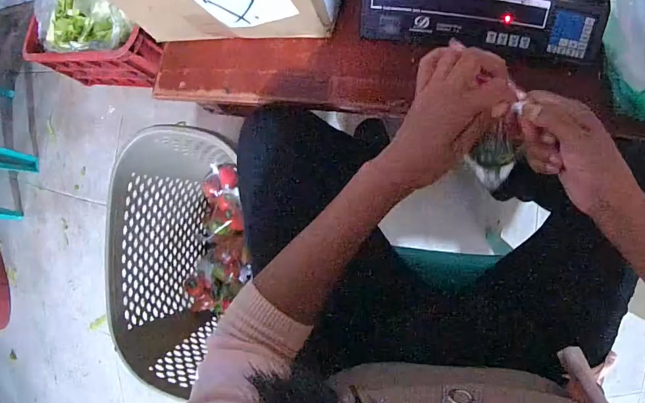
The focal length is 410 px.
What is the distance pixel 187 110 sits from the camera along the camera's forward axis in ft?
3.455

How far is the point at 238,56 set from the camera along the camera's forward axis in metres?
0.591

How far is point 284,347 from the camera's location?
0.364 meters

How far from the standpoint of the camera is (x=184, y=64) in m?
0.610

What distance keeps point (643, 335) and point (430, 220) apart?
692 millimetres

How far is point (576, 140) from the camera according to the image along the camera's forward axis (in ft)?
0.890

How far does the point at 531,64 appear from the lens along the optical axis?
1.577ft

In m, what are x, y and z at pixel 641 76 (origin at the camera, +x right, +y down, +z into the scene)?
(0.460, -0.184, 0.438)

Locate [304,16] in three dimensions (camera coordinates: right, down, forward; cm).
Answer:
(-3.5, -23.3, 48.5)

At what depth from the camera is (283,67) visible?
57.3 cm

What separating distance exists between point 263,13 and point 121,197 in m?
0.430

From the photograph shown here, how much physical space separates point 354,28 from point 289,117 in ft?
0.532

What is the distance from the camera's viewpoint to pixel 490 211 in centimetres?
89.1

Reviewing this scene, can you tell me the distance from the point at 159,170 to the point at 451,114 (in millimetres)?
635

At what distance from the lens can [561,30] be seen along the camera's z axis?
43.8 cm

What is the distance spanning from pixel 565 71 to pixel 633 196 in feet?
0.982

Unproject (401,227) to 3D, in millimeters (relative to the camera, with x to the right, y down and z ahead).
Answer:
(188, 63, 955)
